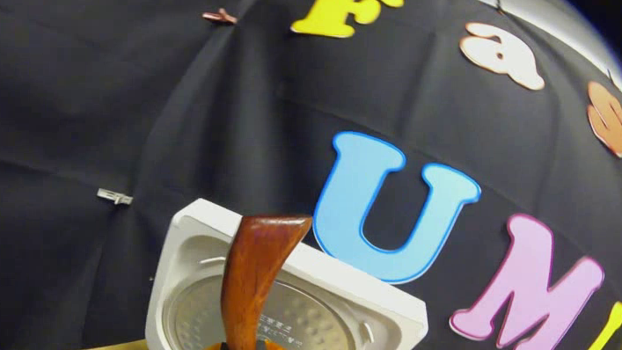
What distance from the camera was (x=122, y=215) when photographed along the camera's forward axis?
590 mm

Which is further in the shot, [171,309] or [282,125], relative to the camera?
[282,125]

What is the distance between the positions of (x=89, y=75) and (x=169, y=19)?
30.4cm

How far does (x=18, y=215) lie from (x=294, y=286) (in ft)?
3.025

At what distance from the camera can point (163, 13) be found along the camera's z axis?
63.2 cm

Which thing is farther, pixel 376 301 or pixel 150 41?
pixel 150 41

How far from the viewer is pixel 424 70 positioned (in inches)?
24.53

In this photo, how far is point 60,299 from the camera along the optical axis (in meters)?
0.529

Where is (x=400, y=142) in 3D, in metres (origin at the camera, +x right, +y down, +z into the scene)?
(0.204, -0.088, 0.606)

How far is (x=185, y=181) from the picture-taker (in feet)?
1.989

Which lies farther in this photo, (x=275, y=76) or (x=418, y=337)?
(x=275, y=76)

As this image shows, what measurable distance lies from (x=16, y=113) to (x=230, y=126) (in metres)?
0.657

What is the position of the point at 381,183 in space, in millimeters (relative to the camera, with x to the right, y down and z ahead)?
(152, 16, 588)

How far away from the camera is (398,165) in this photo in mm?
585

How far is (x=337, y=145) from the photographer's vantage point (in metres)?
0.612

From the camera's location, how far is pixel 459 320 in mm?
460

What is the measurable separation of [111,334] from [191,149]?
26.13 inches

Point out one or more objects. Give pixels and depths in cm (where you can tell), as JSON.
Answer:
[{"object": "lid", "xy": [311, 315]}, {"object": "spoon handle", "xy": [253, 280], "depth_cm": 9.6}]
